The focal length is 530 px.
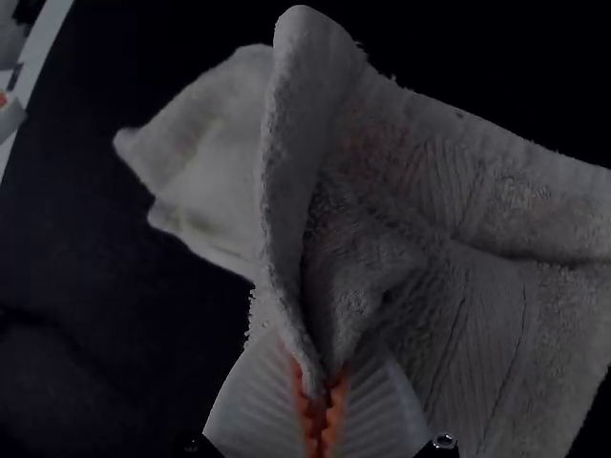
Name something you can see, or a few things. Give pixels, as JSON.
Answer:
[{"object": "towel", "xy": [458, 211]}]

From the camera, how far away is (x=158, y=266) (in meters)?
0.333

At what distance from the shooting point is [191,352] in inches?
11.91

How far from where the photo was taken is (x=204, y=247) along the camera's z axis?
12.24 inches

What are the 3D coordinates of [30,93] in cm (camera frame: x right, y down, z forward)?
(-37.5, -19.4, 57.8)

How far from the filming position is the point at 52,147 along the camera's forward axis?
1.538ft

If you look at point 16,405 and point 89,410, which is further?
point 16,405

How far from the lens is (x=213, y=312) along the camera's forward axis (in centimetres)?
29.8

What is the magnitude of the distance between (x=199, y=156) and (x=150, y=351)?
0.132 metres

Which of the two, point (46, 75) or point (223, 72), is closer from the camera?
point (223, 72)

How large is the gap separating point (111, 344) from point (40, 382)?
132 millimetres

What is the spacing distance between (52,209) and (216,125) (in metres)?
0.248

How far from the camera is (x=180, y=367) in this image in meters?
0.305

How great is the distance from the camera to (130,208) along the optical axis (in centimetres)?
36.4

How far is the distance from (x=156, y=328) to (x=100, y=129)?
196 mm

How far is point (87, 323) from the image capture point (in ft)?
1.219

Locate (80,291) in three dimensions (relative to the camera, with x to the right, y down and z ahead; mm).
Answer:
(-186, 42, 384)

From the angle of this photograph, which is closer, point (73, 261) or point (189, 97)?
point (189, 97)
